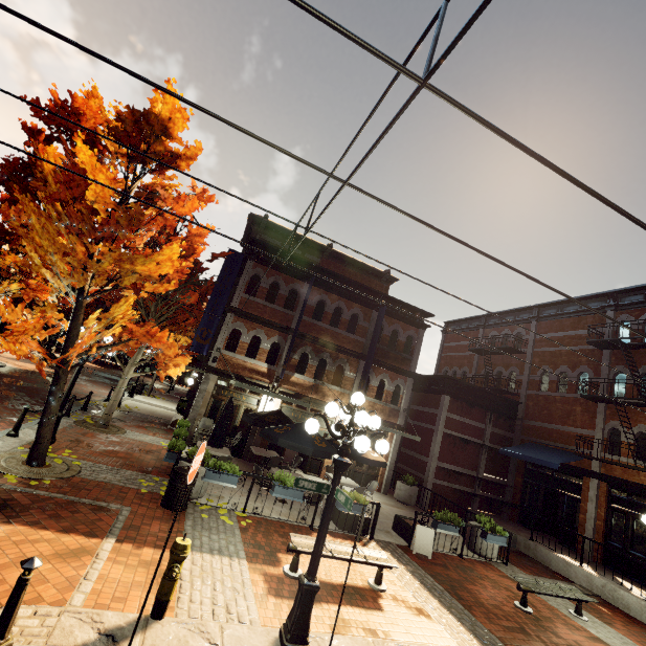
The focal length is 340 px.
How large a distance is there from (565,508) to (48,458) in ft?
65.9

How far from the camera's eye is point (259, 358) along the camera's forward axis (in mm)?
15700

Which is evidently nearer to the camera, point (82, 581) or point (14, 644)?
point (14, 644)

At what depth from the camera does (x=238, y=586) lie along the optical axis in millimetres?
5760

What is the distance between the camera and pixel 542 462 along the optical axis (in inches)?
592

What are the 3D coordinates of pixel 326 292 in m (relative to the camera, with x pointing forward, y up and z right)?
(17.26, 1.56, 0.15)

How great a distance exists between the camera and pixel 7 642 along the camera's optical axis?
3465 millimetres

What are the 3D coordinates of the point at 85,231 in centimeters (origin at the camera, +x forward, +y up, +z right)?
(776, 212, -556)

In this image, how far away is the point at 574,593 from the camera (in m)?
9.16

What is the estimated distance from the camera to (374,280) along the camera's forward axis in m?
26.1

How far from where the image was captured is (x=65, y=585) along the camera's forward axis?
15.2 ft

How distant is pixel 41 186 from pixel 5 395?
10.0 meters

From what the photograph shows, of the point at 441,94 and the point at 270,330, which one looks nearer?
the point at 441,94

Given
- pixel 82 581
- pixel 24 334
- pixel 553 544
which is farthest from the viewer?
pixel 553 544

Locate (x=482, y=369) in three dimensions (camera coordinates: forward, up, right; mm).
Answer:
(22700, -3114, 10704)

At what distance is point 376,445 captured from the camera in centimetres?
557

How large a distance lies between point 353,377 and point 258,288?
6.55m

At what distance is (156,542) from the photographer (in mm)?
6360

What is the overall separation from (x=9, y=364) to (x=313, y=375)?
68.2 feet

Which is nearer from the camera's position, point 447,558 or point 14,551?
point 14,551

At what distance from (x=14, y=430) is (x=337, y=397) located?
1102 centimetres

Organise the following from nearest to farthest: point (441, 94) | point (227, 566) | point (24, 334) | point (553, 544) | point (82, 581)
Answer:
point (441, 94) < point (82, 581) < point (227, 566) < point (24, 334) < point (553, 544)

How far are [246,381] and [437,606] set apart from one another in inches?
417
